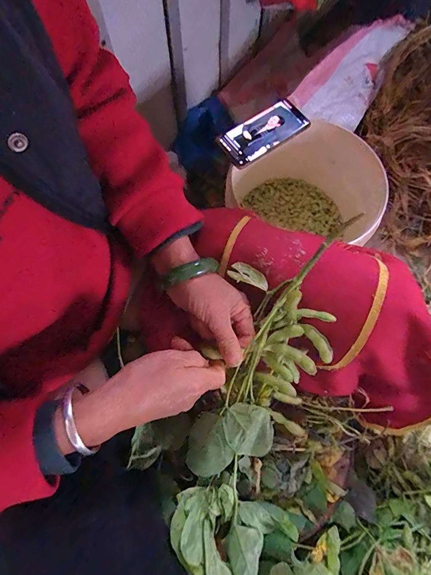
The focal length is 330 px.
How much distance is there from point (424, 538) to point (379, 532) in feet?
0.187

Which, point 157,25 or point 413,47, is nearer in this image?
point 157,25

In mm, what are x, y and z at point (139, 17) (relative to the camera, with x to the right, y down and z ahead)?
(-130, -464, 570)

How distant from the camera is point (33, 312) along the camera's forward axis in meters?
0.281

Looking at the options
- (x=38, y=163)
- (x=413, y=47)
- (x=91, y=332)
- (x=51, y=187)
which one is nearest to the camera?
(x=38, y=163)

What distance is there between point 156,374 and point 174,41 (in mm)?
651

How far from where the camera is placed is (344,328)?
0.336 meters

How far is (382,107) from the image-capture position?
0.884m

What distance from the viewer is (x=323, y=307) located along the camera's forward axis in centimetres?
34.1

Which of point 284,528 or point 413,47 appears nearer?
point 284,528

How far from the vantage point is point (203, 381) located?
0.992ft

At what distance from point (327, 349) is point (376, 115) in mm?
802

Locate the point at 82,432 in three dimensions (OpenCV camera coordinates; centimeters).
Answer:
(-10.0, 10.8, 24.8)

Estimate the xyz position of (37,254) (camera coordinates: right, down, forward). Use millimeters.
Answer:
(-139, -26, 259)

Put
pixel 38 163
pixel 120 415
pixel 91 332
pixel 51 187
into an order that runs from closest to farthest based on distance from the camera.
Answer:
pixel 38 163, pixel 51 187, pixel 120 415, pixel 91 332

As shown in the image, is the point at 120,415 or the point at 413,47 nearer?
the point at 120,415

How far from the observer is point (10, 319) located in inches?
10.22

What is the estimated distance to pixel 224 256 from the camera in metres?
0.366

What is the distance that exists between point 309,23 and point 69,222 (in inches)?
40.27

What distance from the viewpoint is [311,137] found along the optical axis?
0.638 metres

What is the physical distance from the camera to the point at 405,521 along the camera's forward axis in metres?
0.411

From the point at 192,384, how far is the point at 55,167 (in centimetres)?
20.1

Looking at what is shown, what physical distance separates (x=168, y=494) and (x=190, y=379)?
16.9cm
